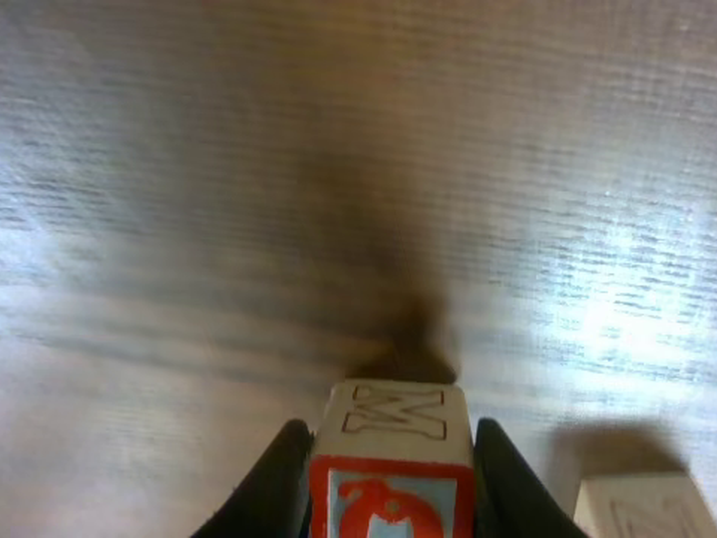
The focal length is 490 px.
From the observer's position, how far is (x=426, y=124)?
2.98 inches

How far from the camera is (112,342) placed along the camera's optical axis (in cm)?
11.0

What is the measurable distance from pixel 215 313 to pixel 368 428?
4.1 cm

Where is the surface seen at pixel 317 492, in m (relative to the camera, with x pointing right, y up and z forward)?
(-0.006, -0.036, 0.078)

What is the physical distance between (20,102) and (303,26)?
4.7cm

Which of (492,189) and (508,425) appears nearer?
(492,189)

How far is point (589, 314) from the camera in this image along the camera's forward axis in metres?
0.10

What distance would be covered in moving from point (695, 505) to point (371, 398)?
0.10m

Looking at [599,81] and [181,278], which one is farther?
[181,278]

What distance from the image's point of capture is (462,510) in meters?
0.08

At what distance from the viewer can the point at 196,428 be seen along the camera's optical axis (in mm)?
127

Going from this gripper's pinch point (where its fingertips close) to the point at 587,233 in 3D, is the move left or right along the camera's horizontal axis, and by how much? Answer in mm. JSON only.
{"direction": "right", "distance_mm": 36}

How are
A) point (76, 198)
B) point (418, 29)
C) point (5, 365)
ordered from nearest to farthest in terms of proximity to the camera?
point (418, 29), point (76, 198), point (5, 365)

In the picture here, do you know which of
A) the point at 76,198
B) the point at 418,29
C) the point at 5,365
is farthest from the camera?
the point at 5,365

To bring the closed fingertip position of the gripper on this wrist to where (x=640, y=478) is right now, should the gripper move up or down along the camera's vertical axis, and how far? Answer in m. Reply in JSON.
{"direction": "down", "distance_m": 0.023}

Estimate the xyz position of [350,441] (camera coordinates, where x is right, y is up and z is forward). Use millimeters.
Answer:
(-1, -29, 81)

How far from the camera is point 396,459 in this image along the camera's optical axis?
77 mm

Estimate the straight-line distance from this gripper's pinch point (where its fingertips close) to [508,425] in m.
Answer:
0.04

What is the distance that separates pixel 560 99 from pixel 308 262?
0.05 meters

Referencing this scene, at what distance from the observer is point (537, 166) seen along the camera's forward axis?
0.08 metres

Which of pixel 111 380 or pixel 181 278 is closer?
pixel 181 278

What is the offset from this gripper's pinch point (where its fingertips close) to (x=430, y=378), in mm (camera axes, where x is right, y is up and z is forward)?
(11, 10, 15)

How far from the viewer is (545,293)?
0.09 m

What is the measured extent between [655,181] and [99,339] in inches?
4.54

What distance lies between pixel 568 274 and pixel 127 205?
82 millimetres

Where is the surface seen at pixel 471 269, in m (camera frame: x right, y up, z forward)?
(0.022, 0.000, 0.092)

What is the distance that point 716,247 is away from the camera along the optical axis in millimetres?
85
